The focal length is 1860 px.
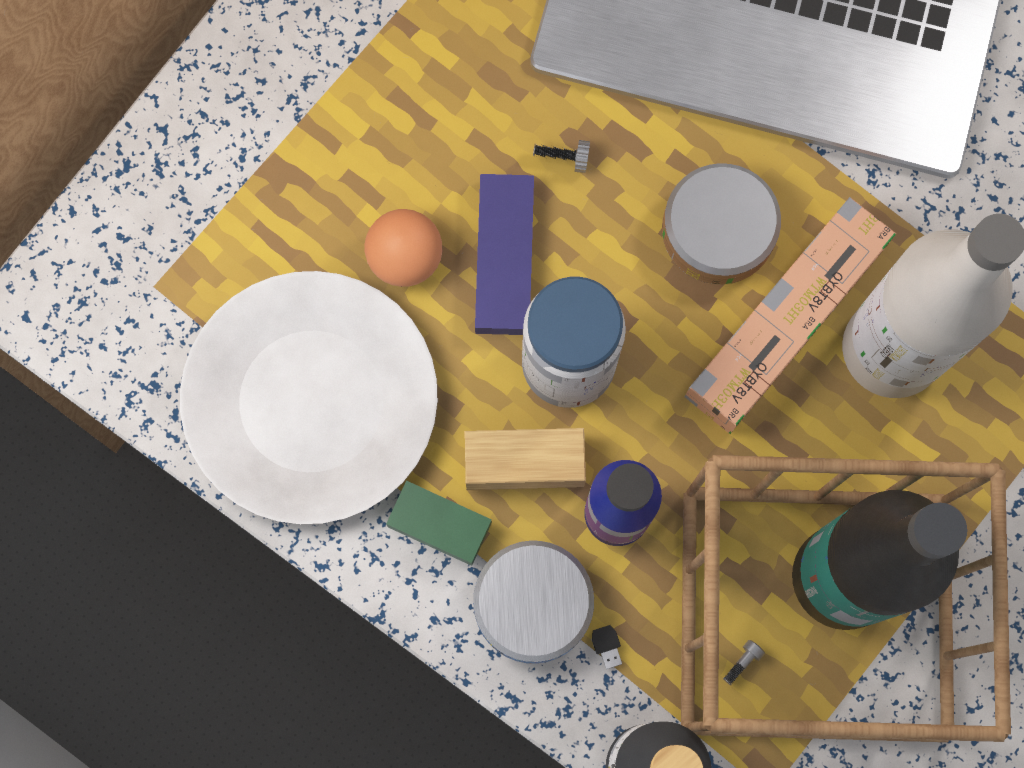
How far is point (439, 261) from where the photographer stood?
1357 millimetres

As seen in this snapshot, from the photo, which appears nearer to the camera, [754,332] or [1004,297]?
[1004,297]

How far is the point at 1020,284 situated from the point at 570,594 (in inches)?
16.21

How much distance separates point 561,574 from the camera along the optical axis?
1307mm

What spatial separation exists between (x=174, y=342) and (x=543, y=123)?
1.054 ft

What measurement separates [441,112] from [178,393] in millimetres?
289

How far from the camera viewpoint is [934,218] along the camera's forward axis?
1.40m

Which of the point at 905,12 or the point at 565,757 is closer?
the point at 565,757

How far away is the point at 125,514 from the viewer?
2.07 m

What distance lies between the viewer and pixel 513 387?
1368 mm

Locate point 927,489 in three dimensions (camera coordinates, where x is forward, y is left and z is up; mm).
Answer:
(1355, -302, -77)

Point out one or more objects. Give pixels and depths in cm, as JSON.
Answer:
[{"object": "jar", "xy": [572, 341], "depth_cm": 123.7}]

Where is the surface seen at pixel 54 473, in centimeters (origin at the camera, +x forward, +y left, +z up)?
(208.0, 51.1, -10.0)

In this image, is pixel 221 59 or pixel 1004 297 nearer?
pixel 1004 297

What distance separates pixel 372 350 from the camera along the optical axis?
1.37 metres

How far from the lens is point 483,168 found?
1.40 metres

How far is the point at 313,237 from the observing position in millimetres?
1389

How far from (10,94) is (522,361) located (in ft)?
1.33
